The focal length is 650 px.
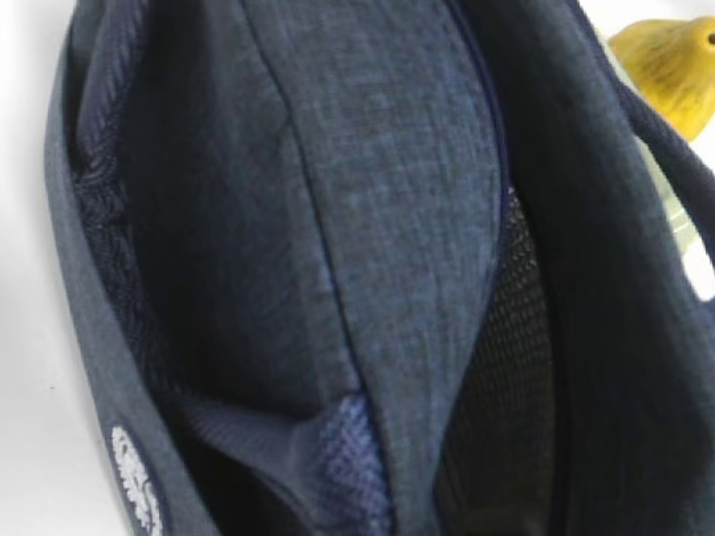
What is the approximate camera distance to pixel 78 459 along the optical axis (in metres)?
0.291

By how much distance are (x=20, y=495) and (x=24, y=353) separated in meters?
0.059

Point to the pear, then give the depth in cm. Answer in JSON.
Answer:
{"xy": [678, 61], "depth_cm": 30.6}

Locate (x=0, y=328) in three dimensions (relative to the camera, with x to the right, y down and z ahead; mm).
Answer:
(-158, 26, 293)

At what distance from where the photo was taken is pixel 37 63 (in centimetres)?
32.1

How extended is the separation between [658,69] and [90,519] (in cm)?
33.2

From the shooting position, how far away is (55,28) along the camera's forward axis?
327 millimetres

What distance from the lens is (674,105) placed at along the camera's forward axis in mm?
318

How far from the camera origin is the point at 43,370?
294mm

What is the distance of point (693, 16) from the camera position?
0.439 meters

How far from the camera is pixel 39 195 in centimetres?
30.9

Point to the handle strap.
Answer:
[336,474]

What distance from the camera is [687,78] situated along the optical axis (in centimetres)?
30.7

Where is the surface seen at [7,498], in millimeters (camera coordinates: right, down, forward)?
(-147, 96, 282)
